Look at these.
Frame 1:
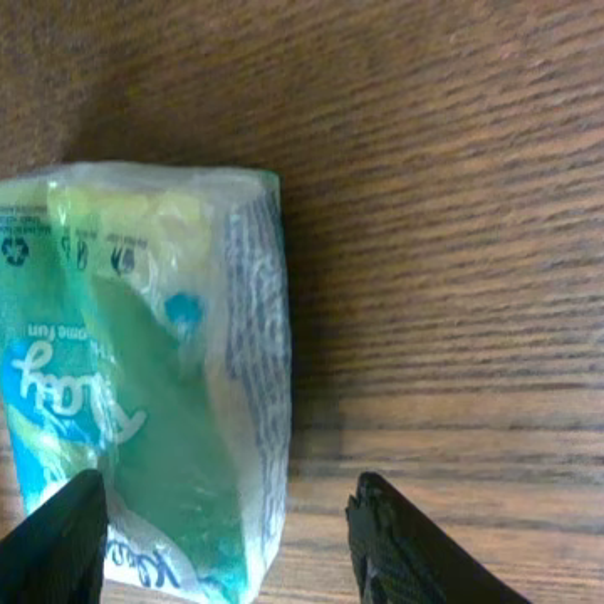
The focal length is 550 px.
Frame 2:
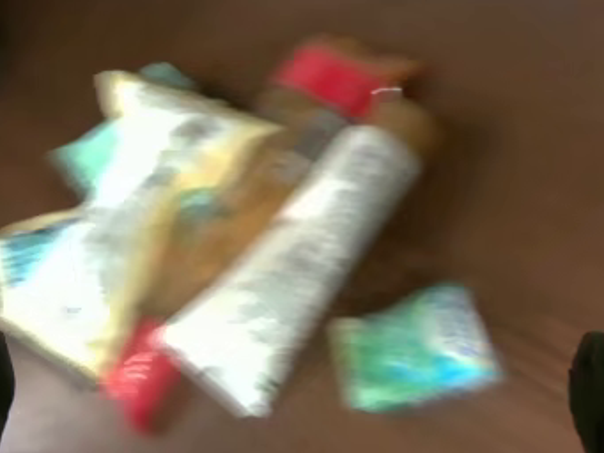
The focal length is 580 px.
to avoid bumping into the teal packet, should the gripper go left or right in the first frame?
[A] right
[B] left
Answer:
A
